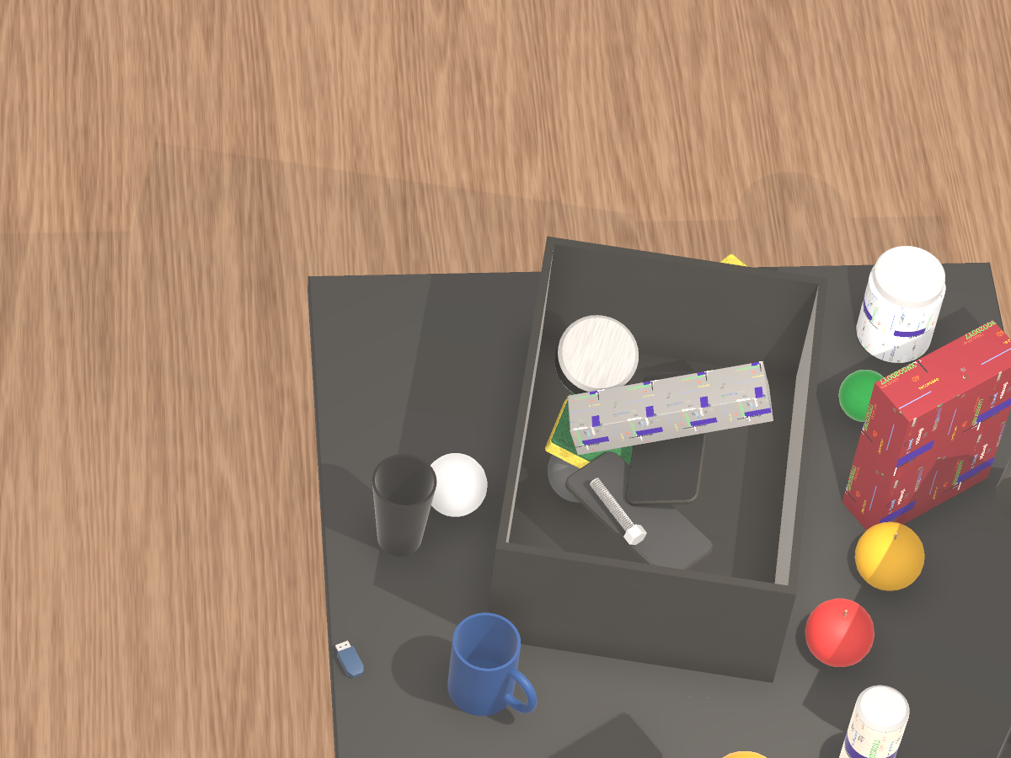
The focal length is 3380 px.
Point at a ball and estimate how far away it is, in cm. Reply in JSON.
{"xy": [858, 392], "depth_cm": 363.3}
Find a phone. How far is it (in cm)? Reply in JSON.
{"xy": [658, 521], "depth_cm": 346.1}
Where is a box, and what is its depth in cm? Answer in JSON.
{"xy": [932, 429], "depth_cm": 345.4}
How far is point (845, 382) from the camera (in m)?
3.649
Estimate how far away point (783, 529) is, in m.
3.537
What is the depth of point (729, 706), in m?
3.451
